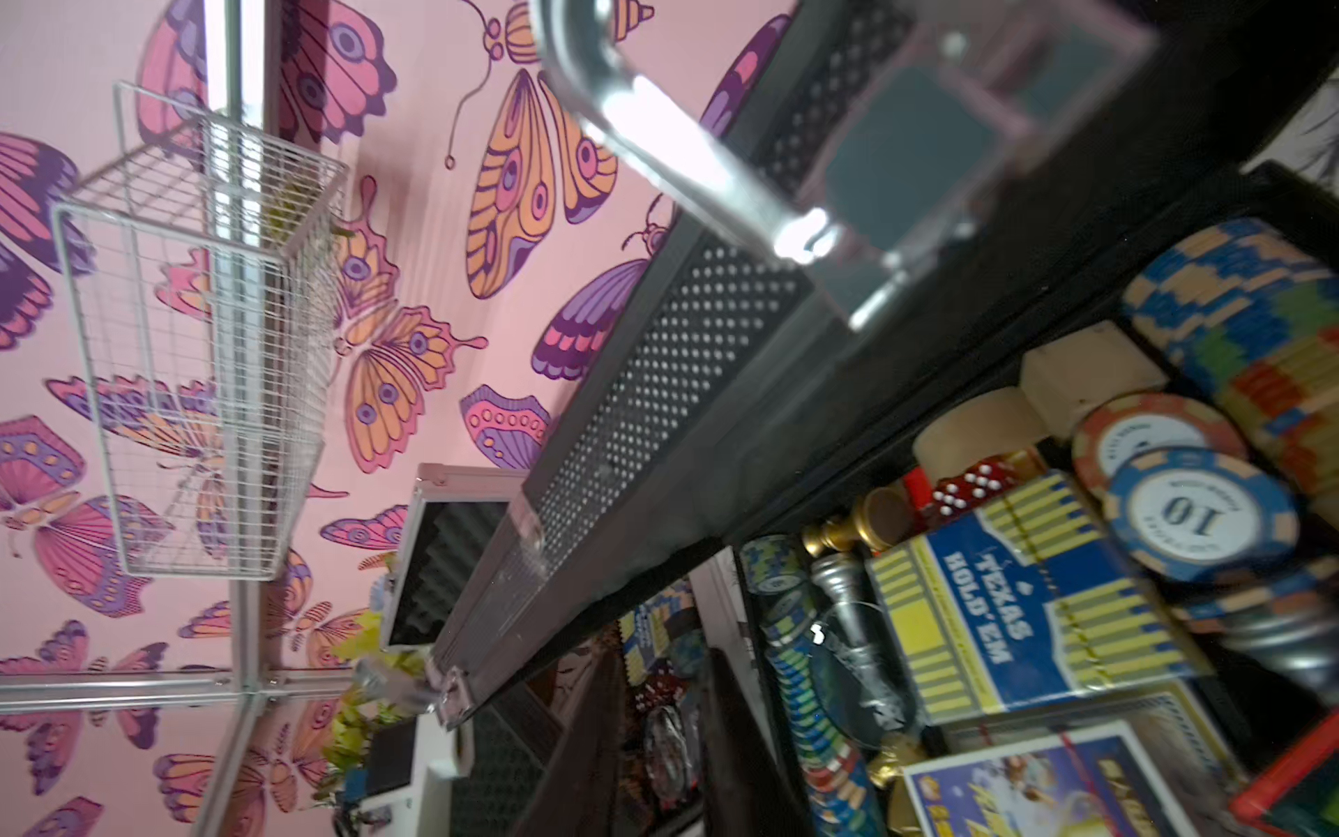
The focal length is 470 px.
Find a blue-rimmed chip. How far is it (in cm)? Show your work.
Position in the image: (1201, 515)
Opposite edges: (1197, 582), (1204, 450)
Apparent span = √((1204 − 1197)² + (582 − 450)²) = 132 px
Physical span ≈ 3.6 cm
Distance from the camera = focal length × physical span / apparent span = 470 × 3.6 / 132 = 12.8 cm
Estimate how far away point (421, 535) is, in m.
0.36
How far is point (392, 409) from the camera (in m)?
0.52
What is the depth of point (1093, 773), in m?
0.15
